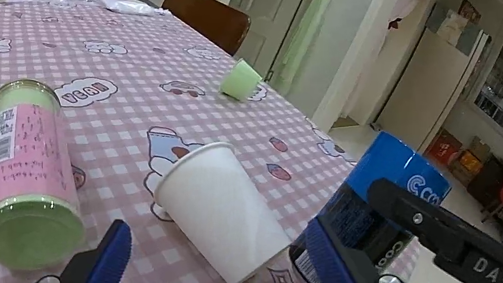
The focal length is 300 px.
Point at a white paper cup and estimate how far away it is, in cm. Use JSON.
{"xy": [208, 193], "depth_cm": 19.1}
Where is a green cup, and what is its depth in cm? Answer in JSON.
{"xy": [240, 82], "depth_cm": 45.3}
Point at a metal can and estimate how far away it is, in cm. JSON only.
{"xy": [30, 227], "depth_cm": 13.3}
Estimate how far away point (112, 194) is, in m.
0.237
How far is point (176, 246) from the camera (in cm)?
21.8
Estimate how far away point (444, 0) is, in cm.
248.8
